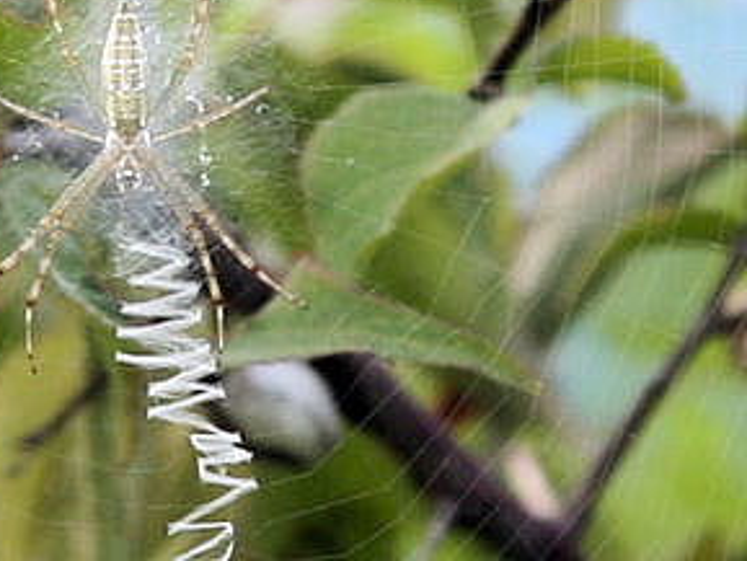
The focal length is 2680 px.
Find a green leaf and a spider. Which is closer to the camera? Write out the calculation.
Green leaf: pixel (363, 334), depth: about 21.4 cm
Spider: pixel (127, 148), depth: about 29.4 cm
Compare the depths: 21.4 < 29.4
Answer: green leaf
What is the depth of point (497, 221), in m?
0.242
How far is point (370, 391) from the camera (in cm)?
22.9
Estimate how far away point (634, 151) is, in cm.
24.4
